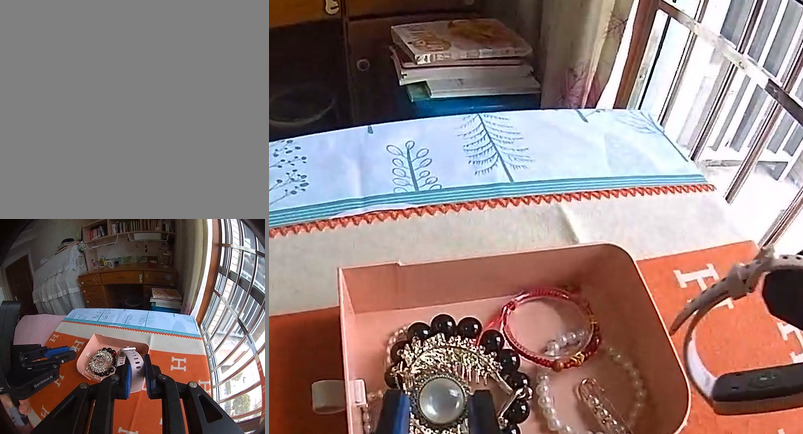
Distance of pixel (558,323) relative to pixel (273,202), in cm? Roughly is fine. 25
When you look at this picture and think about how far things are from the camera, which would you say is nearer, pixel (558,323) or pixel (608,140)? pixel (558,323)
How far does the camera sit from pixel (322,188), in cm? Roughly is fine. 32
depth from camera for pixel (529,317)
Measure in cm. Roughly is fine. 27
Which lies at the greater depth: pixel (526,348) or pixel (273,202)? pixel (273,202)
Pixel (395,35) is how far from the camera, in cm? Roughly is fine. 80
